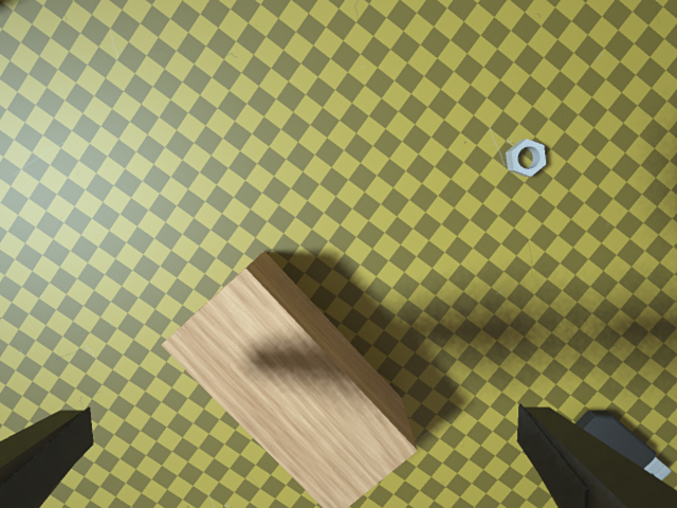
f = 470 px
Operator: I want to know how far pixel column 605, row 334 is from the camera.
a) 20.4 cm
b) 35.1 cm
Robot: a
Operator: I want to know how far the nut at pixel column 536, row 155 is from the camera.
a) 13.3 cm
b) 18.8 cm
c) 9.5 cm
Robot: b
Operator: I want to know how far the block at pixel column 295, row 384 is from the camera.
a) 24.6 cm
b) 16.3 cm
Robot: b
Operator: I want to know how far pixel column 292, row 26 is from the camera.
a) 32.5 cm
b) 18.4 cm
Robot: b
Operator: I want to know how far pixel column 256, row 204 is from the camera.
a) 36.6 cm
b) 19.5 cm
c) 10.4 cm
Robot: b
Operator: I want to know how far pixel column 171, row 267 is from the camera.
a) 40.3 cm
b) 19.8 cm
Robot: b
